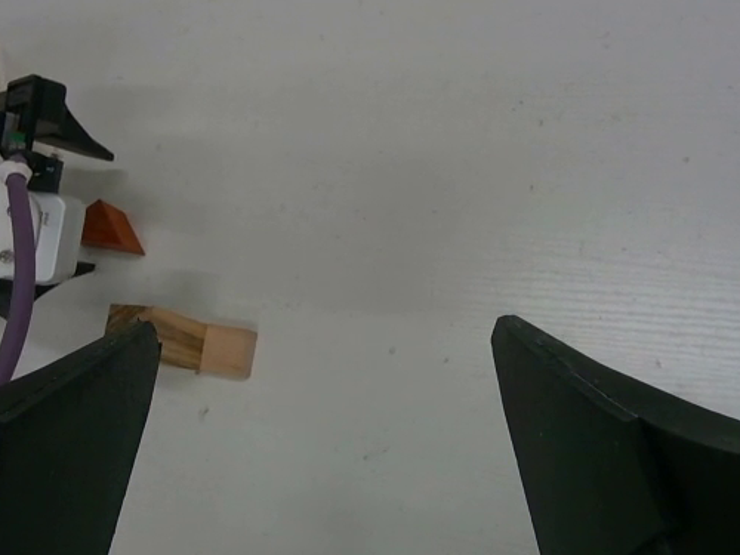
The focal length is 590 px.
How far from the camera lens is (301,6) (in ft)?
1.41

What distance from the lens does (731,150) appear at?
1.103 ft

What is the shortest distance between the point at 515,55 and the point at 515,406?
30.8cm

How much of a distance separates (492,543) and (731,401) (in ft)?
0.47

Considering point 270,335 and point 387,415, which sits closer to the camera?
point 387,415

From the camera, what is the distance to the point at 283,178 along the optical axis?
0.40m

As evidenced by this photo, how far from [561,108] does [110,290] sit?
328 mm

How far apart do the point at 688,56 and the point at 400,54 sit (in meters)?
0.18

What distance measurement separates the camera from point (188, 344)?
0.35 m

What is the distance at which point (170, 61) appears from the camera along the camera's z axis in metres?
0.45

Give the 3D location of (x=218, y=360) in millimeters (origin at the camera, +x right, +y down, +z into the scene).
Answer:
(-95, 51, 362)

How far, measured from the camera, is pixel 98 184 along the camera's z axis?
1.424 feet

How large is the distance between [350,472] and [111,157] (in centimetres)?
26.9

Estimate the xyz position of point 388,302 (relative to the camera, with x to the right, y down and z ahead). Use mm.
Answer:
(11, 15, 361)

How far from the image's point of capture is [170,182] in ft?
1.38

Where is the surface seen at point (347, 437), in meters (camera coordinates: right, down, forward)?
(-0.014, 0.094, 0.347)

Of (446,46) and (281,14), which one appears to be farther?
(281,14)

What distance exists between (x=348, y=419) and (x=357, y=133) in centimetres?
18.6

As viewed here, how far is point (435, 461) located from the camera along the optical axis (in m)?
0.33

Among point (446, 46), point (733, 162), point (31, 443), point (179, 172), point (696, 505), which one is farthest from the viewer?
point (179, 172)

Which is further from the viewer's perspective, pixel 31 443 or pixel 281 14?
pixel 281 14

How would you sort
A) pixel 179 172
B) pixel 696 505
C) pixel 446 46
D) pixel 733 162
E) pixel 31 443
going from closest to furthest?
pixel 696 505, pixel 31 443, pixel 733 162, pixel 446 46, pixel 179 172

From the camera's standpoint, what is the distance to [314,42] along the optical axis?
0.42m
